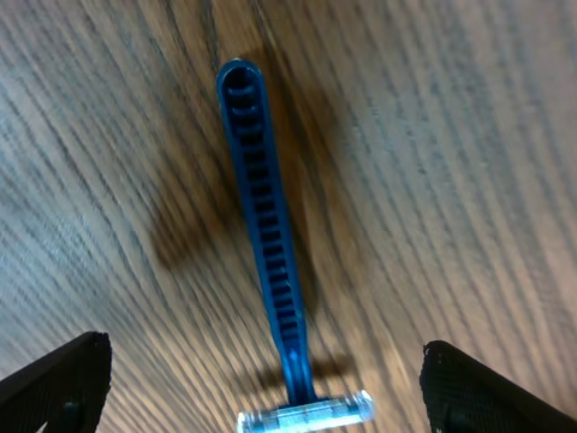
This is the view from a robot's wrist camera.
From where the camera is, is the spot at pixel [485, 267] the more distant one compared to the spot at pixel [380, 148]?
yes
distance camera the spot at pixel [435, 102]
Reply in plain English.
The spot at pixel [435, 102] sits about 10.3 centimetres away.
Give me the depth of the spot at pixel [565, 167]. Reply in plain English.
11.6 centimetres.
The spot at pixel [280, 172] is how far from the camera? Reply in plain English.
Somewhere near 10.5 centimetres.
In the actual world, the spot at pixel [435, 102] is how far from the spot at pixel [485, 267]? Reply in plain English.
It comes to 5.8 centimetres.
